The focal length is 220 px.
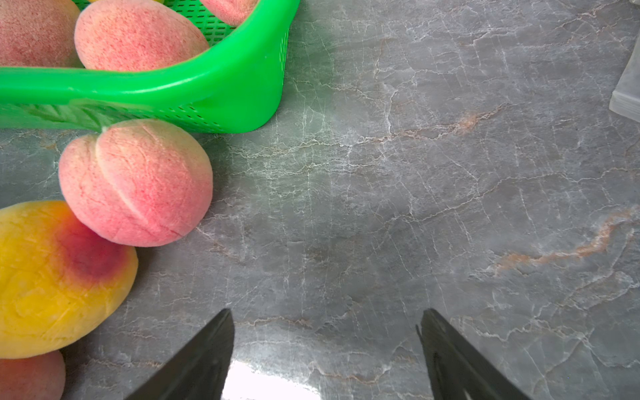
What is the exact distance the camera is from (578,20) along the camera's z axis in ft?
0.643

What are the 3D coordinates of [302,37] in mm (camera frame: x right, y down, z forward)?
(-20, -138, 211)

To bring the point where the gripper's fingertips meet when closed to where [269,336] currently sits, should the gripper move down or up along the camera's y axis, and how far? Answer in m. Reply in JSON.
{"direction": "down", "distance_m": 0.038}

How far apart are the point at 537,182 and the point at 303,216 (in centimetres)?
17.4

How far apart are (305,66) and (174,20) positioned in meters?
0.099

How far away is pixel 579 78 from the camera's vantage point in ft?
0.598

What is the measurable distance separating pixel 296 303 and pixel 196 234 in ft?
0.298

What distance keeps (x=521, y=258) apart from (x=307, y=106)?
19.0cm

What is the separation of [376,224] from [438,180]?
0.187 feet

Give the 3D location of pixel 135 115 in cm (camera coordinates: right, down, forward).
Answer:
(-11.6, -4.6, 13.9)

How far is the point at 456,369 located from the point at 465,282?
3.67 inches

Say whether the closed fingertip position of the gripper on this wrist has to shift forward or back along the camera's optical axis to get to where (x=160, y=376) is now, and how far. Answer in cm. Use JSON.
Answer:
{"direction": "back", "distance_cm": 3.2}

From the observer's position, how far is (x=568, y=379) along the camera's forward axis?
135 millimetres

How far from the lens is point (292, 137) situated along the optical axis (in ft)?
0.615

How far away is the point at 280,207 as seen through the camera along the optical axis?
0.570 ft

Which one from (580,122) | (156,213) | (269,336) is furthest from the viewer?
(580,122)

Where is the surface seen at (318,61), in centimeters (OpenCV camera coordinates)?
(-0.4, -11.3, 20.4)

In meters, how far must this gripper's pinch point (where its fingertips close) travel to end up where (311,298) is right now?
0.064

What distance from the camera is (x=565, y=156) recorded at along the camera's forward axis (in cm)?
16.8

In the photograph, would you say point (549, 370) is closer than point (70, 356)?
Yes

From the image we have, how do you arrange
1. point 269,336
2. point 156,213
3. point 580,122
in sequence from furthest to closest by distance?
1. point 580,122
2. point 269,336
3. point 156,213

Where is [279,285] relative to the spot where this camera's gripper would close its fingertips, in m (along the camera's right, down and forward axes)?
(-0.032, 0.009, 0.065)

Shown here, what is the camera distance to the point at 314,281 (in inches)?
6.26

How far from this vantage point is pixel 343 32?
0.688 feet

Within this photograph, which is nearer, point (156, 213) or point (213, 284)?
point (156, 213)

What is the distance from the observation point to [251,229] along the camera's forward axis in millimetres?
171

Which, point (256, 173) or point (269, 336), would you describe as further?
point (256, 173)
